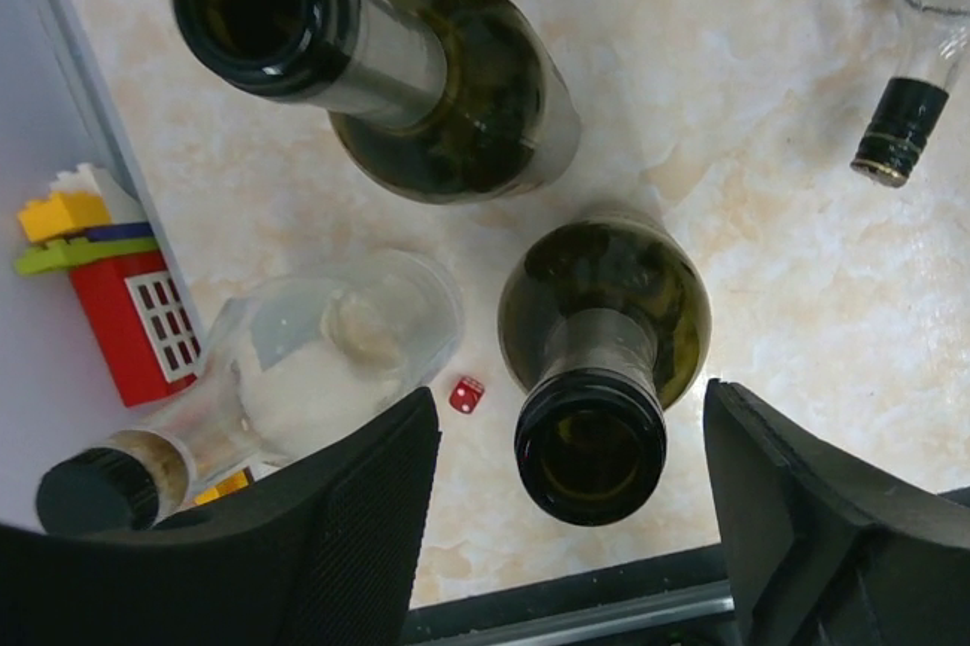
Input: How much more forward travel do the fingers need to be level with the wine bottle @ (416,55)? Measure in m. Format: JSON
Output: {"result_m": 0.058}
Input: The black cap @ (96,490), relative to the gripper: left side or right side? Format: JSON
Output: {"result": "left"}
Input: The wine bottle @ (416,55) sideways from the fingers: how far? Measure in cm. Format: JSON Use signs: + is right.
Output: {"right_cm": -3.7}
